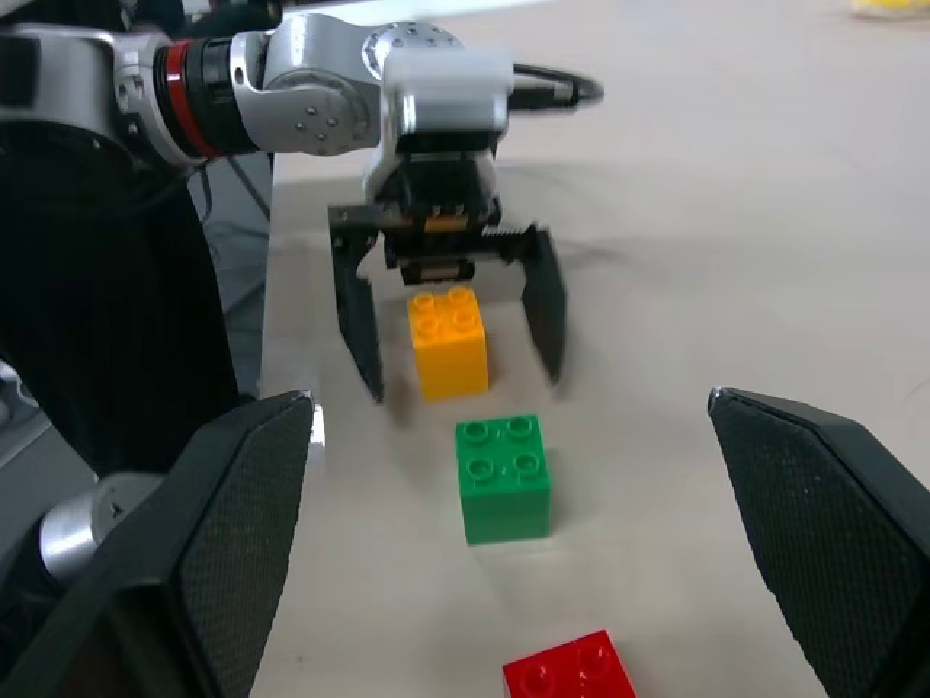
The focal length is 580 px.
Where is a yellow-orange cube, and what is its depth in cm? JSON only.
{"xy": [448, 342], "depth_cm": 23.4}
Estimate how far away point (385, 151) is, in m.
0.236
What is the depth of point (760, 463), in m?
0.085
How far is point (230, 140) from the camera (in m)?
0.290
